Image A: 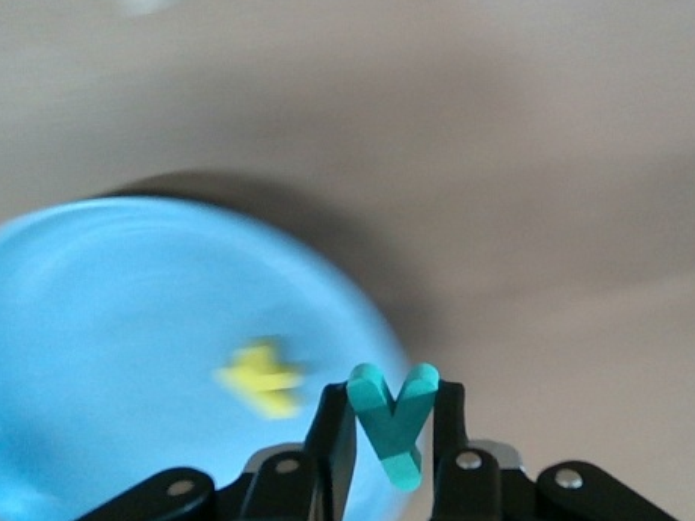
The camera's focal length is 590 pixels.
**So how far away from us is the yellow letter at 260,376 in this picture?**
24.1 cm

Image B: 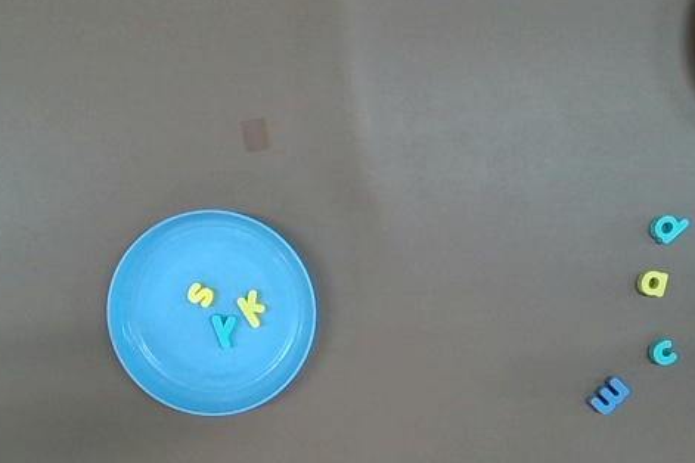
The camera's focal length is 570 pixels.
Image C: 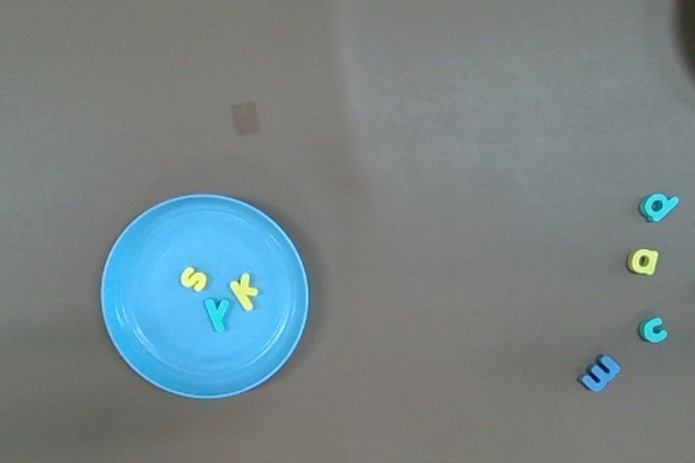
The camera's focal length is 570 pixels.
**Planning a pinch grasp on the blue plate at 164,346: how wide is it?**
19.9 cm

